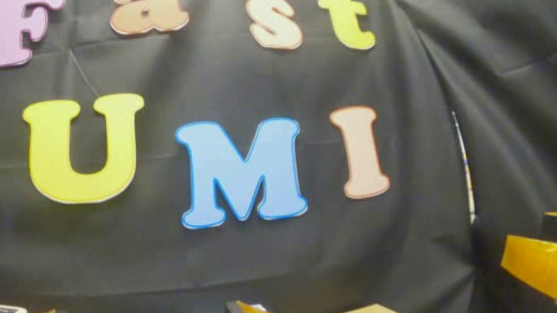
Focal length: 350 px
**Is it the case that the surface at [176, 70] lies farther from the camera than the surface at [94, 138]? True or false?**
True.

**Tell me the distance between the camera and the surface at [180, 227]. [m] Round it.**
0.89 meters.

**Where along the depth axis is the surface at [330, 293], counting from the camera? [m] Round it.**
1.02 meters.

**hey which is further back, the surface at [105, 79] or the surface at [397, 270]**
The surface at [397, 270].

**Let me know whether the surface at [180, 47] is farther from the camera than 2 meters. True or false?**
False.

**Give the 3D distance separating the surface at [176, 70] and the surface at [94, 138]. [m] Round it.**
0.35 meters.

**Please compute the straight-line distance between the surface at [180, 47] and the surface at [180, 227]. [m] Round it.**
0.63 meters.

